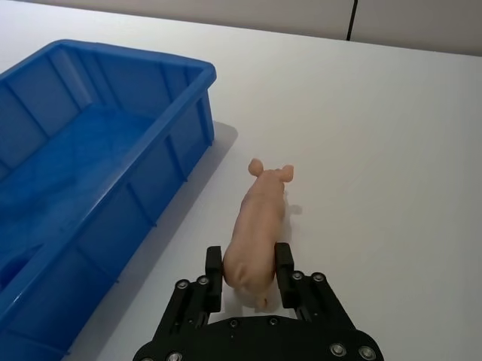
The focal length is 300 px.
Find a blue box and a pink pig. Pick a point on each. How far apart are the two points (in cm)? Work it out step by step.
Blue box: at (106, 124), depth ≈ 30.6 cm
Pink pig: at (248, 262), depth ≈ 16.3 cm
Difference across the image ≈ 17.7 cm
Depth difference = 30.6 - 16.3 = 14.3 cm
Distance = √(difference across the image² + depth difference²) = √(17.7² + 14.3²) = 22.8 cm
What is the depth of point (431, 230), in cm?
20.8
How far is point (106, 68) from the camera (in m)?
0.28
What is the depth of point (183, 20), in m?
0.46
